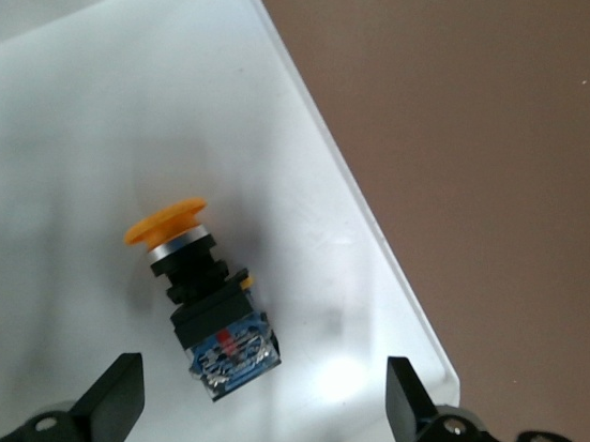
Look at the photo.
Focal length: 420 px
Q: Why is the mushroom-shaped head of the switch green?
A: It isn't green; the head is orange.
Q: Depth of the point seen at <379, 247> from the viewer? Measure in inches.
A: 8.2 inches
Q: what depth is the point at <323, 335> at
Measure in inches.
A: 8.0 inches
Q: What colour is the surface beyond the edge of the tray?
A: It is brown.
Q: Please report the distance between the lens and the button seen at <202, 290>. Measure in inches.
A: 7.0 inches
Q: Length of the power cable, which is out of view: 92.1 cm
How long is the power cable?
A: 92.1 cm
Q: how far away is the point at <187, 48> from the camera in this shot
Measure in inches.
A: 8.2 inches
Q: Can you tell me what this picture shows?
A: A push-button switch with a wide mushroom-shaped head lies in a white tray on a brown surface, with two dark gripper fingers at the bottom edge.
